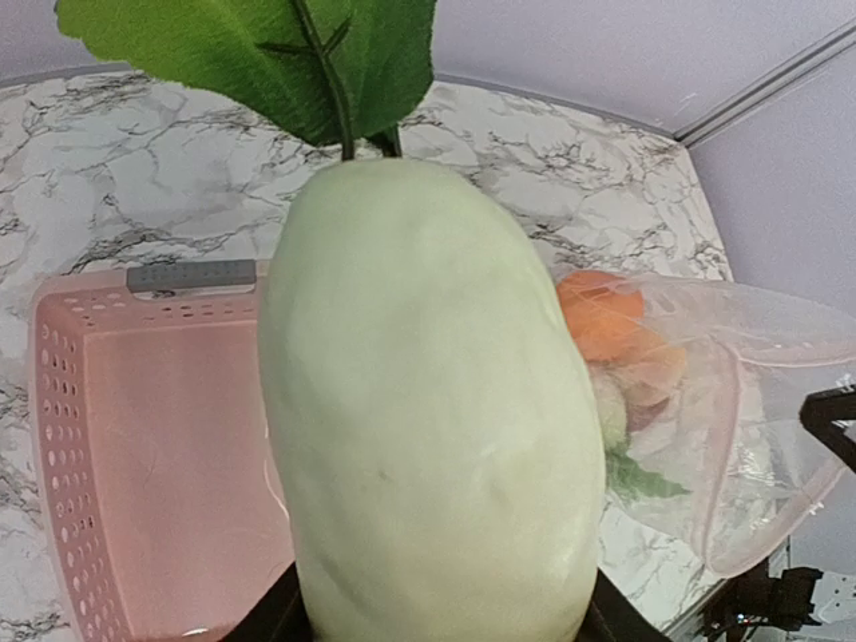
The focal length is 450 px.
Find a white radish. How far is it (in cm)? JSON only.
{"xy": [428, 427], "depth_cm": 5.8}
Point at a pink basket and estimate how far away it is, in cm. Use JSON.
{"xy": [147, 440], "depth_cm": 26.8}
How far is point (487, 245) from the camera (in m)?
0.07
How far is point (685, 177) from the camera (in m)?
0.66
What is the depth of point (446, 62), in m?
0.47
